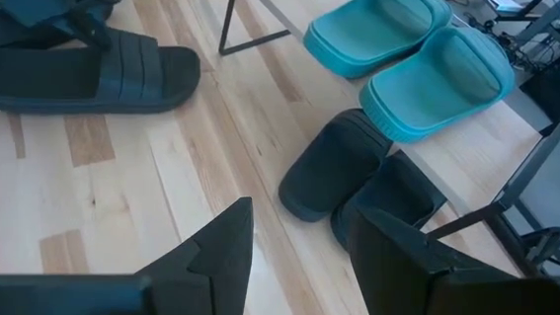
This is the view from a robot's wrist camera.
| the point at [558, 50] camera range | 2544 millimeters |
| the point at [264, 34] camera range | 586 millimeters |
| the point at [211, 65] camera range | 512 millimeters |
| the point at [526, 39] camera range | 2695 millimeters |
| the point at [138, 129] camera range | 416 millimeters |
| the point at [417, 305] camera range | 65 millimeters |
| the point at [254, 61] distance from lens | 543 millimeters |
